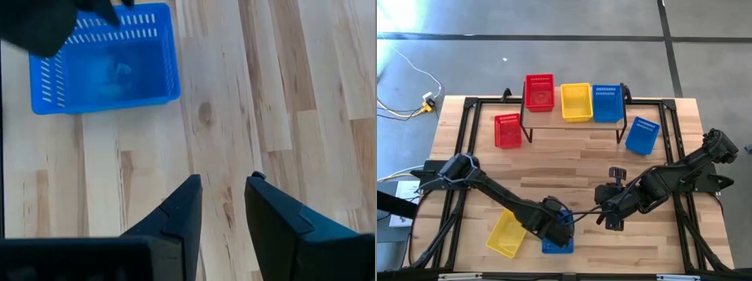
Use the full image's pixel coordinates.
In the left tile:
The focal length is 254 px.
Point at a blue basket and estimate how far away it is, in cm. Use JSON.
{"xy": [106, 66], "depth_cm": 32.3}
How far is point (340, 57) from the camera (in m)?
0.357
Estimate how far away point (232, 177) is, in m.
0.320
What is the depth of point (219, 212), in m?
0.314
